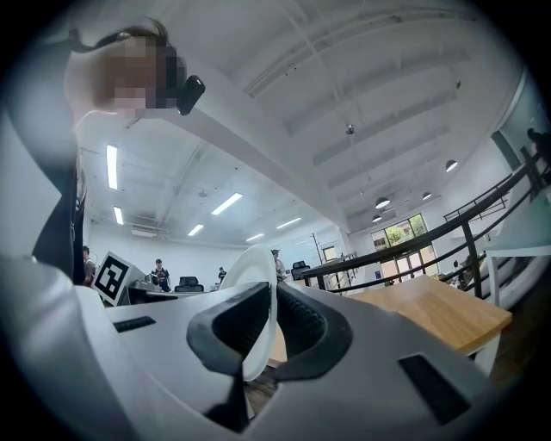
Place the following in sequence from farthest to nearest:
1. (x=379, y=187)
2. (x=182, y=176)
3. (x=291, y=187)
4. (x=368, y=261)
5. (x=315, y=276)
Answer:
(x=379, y=187), (x=182, y=176), (x=291, y=187), (x=315, y=276), (x=368, y=261)

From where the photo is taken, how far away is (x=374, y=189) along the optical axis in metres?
5.015

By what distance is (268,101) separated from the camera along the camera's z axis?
1.862m

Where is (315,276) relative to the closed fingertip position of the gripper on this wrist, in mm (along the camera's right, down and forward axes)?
(410, 497, 1073)

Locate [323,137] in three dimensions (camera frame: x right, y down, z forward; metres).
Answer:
(1.230, -2.064, 2.837)

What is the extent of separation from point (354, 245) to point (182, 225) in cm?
873.6

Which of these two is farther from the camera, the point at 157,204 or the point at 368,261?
the point at 157,204

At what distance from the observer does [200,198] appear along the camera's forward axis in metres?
3.925

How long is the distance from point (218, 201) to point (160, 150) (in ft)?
8.292

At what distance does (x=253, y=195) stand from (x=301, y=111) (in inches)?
117.31

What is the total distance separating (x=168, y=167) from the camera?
2451 millimetres

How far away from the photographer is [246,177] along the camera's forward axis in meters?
3.648

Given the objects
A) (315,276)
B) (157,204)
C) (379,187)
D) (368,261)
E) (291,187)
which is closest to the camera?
(368,261)

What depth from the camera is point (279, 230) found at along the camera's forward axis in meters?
6.928

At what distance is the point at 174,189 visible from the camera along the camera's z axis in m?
3.113

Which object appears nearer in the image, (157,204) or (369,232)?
(157,204)

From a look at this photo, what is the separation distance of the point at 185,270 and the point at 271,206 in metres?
4.927

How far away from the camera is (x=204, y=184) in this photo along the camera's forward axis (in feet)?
11.258

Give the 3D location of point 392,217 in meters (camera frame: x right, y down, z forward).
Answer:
(6.253, -0.115, 5.520)

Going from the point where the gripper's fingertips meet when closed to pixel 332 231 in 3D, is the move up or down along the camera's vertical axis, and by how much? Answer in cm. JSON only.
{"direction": "down", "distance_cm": 51.8}

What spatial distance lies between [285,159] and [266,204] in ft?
11.550

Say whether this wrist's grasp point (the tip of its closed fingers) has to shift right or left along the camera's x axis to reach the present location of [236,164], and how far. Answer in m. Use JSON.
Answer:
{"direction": "left", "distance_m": 0.957}

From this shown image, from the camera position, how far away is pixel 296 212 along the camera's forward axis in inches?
242.70

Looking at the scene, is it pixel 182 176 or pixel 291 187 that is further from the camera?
pixel 182 176

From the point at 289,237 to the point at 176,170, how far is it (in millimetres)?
5535

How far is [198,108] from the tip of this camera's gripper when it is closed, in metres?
1.208

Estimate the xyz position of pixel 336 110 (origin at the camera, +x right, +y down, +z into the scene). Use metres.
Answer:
(1.204, -2.118, 1.951)
